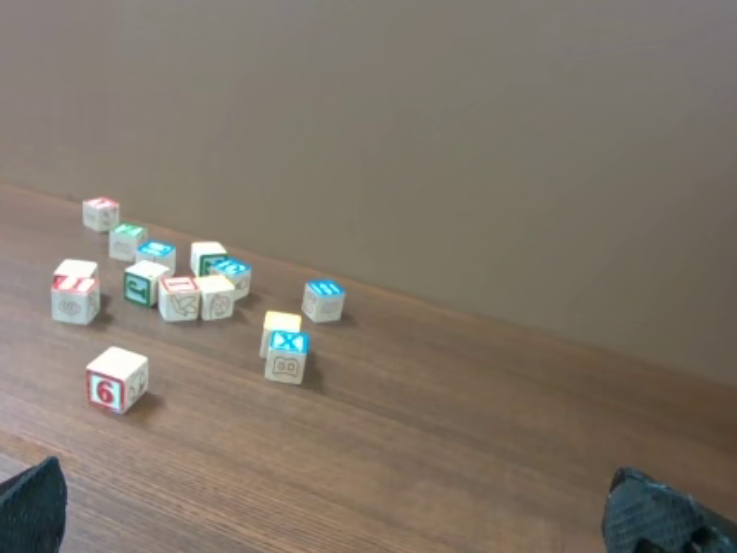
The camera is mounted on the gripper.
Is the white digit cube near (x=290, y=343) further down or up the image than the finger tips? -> up
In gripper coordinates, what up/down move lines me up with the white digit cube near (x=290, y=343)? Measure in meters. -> down by 0.15 meters
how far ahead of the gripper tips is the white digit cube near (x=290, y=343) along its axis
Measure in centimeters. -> 31 centimeters
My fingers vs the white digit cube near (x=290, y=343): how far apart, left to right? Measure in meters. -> left by 0.04 meters
